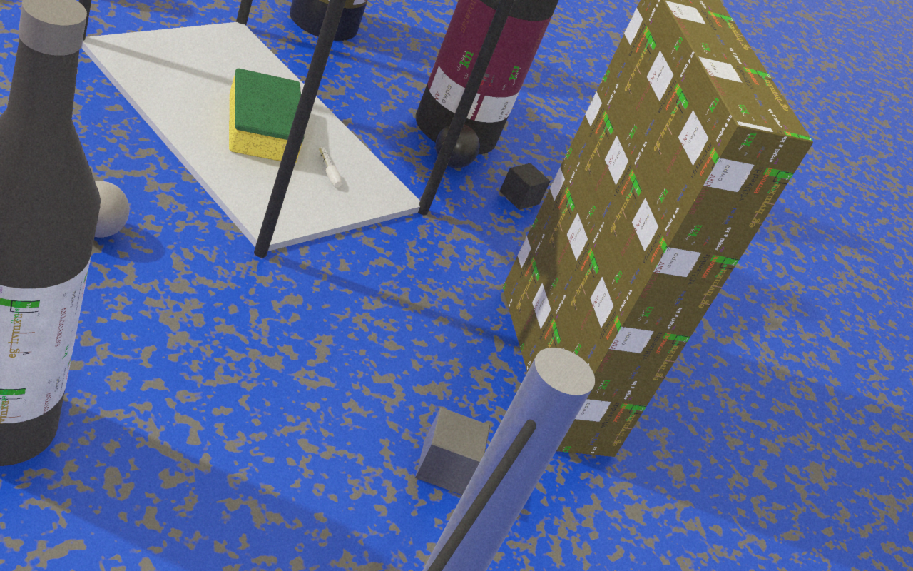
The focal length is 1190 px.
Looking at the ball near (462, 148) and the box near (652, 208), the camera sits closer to the box.
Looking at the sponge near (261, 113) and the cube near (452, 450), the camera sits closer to the cube.
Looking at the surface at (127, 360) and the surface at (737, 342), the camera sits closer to the surface at (127, 360).
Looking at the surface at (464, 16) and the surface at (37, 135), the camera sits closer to the surface at (37, 135).
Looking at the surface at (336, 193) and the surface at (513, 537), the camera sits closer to the surface at (513, 537).
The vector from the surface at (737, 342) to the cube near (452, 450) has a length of 15.3 inches.
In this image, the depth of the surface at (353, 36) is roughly 50.6 inches.
